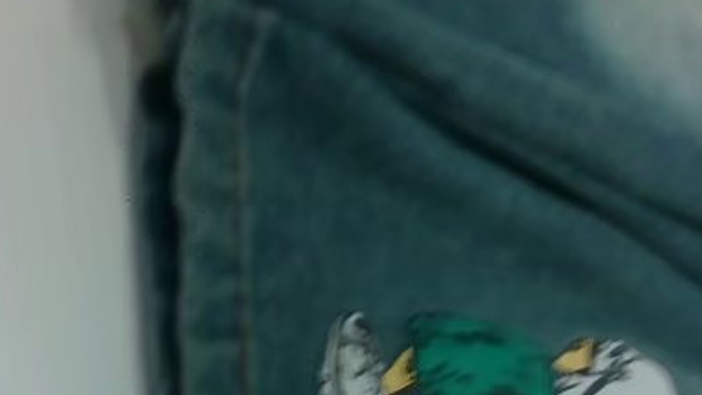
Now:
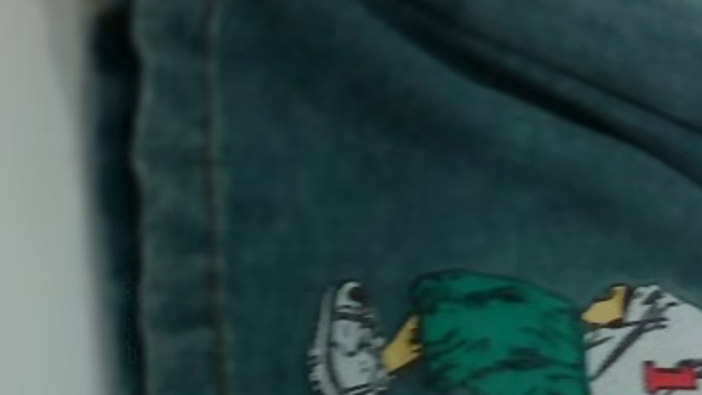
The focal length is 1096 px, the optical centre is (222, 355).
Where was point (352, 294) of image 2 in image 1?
[358, 323]
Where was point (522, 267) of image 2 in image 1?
[502, 315]
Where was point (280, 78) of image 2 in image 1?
[299, 134]
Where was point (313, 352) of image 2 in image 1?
[322, 371]
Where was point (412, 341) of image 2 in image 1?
[408, 369]
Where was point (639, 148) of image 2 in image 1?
[604, 218]
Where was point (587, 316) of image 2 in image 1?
[559, 363]
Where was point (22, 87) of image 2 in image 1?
[83, 127]
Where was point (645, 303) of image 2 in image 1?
[610, 356]
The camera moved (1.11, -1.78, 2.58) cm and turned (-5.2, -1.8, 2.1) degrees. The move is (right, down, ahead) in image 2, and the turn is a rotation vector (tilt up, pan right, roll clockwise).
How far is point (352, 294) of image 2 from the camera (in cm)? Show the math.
Same point in image 1: (358, 323)
Lens distortion: small
Corrected for the turn = (358, 323) rotated by (5.2, 1.8, -2.1) degrees = (391, 217)
Disparity in y = 217 - 294 = -77 px
Pixels from centre = 217 - 355 = -138 px
Depth = (focal length · move down - pixels from centre · move ahead) / disparity = (1096 · (-1.78) - (-138) · 2.58) / (-77) = (-1950.88 - (-356.04)) / (-77) = -1594.84 / (-77) = 20.7 cm
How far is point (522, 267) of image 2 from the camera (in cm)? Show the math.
Same point in image 1: (502, 315)
Lens distortion: small
Corrected for the turn = (502, 315) rotated by (5.2, 1.8, -2.1) degrees = (538, 203)
Disparity in y = 203 - 267 = -64 px
Pixels from centre = 203 - 355 = -152 px
Depth = (focal length · move down - pixels from centre · move ahead) / disparity = (1096 · (-1.78) - (-152) · 2.58) / (-64) = (-1950.88 - (-392.16)) / (-64) = -1558.72 / (-64) = 24.4 cm
